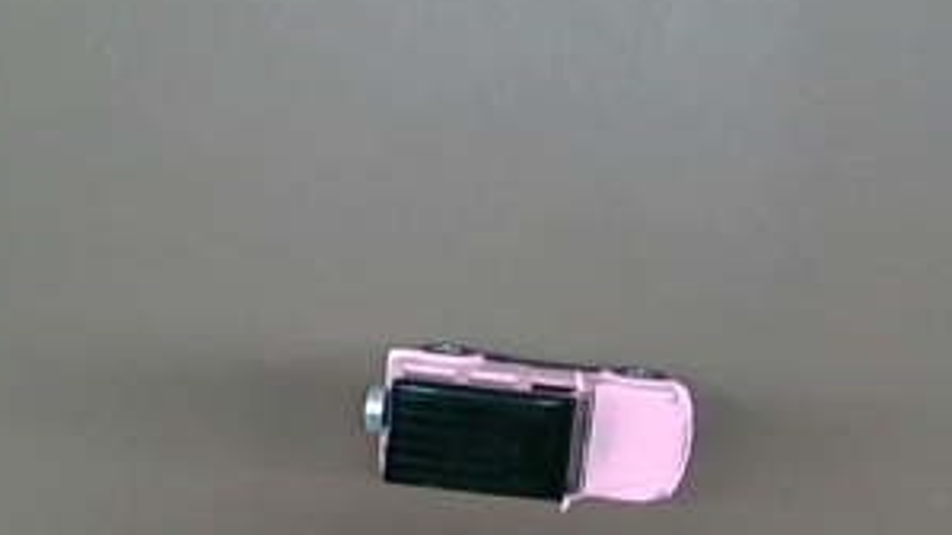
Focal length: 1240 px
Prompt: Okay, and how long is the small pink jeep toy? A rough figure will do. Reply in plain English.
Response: Probably 13 cm.

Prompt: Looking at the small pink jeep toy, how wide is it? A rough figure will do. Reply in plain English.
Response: 6 cm, roughly.

